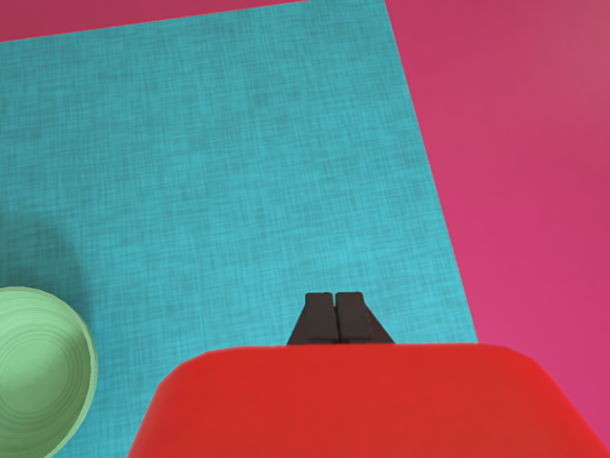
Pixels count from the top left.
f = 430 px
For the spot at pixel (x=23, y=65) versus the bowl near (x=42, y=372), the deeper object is the spot at pixel (x=23, y=65).
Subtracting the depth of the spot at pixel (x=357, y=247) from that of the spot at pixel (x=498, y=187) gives 0.829 m.
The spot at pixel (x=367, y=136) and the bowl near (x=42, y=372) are 0.353 m apart.
